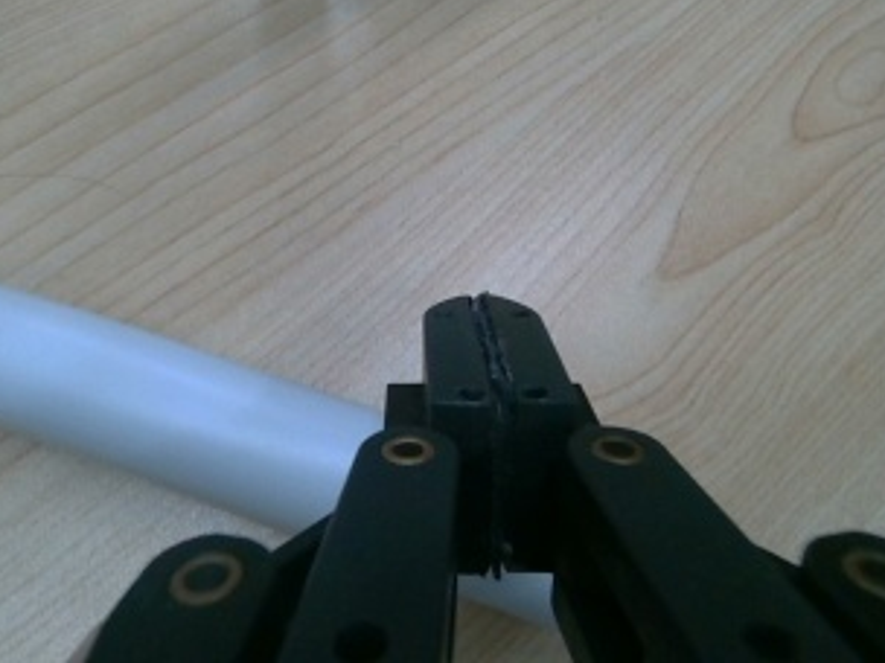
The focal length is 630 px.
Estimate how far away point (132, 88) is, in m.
0.15
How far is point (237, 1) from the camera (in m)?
0.17
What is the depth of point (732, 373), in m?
0.14
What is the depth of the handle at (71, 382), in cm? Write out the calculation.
Actual span ≈ 2.5 cm
Edges: (51, 441), (95, 314)
Span in pixels = √((95 − 51)² + (441 − 314)²) = 134 px
Depth = focal length × actual span / span in pixels = 630 × 2.5 / 134 = 11.8 cm
